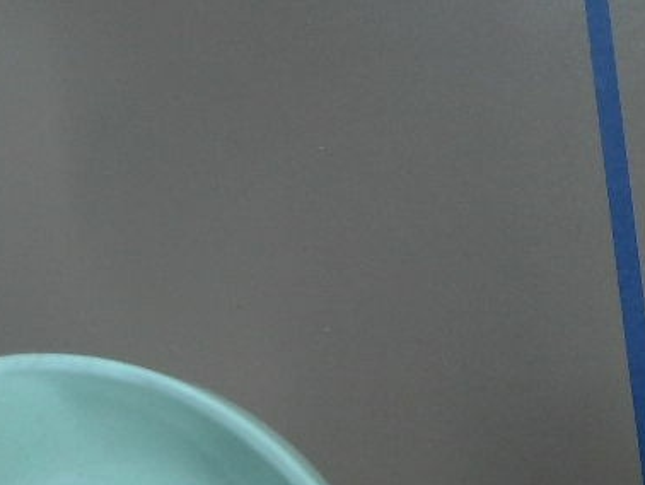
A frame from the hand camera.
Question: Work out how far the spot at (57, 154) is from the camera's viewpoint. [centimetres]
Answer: 43.7 centimetres

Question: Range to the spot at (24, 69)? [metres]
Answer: 0.446 metres

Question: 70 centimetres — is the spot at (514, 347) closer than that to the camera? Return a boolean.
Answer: true

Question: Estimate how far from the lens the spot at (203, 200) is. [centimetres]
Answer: 41.1 centimetres

